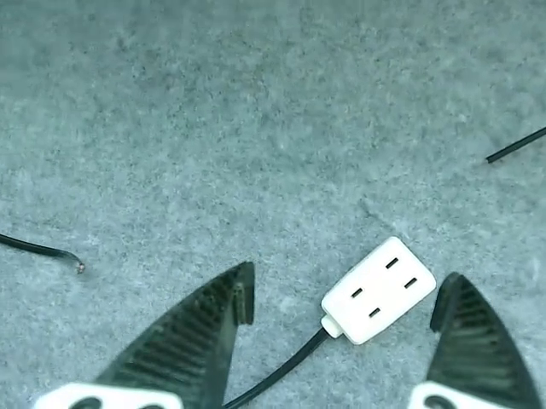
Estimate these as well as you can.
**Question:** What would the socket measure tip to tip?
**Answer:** About 5.9 cm

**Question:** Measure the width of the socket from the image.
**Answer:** About 3.1 cm

